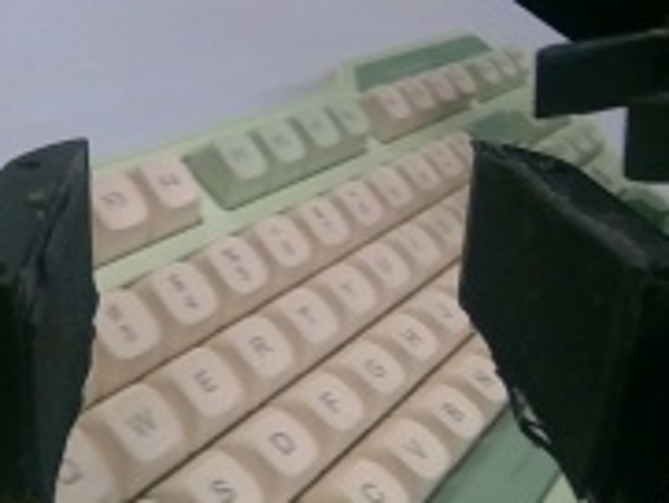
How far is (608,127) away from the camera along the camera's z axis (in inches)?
18.80

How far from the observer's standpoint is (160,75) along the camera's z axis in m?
0.30

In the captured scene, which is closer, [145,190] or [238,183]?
[145,190]

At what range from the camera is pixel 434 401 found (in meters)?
0.20

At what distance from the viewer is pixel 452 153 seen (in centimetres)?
28.5

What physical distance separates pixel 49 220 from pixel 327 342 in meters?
0.12

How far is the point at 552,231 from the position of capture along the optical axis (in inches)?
3.69

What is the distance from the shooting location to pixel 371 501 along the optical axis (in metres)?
0.17

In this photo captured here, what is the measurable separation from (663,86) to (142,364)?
0.21m

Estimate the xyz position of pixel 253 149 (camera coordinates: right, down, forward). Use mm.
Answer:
(-23, -28, 219)

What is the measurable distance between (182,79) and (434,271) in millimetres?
130

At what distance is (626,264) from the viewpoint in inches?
3.20

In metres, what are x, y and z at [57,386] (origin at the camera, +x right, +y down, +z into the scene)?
(-0.029, 0.014, 0.081)

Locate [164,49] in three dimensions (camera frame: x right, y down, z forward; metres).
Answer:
(-0.068, -0.081, 0.312)

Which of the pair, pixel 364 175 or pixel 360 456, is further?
pixel 364 175

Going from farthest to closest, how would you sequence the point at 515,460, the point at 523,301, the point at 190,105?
the point at 190,105 → the point at 515,460 → the point at 523,301

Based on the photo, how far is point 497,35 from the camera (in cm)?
51.5

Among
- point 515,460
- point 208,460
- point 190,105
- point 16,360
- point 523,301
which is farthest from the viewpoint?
point 190,105

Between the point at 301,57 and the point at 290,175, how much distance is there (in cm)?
15.2

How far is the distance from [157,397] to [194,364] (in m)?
0.01

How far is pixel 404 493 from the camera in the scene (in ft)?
0.57

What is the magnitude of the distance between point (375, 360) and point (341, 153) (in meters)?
0.08

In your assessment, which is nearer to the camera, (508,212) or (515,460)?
(508,212)
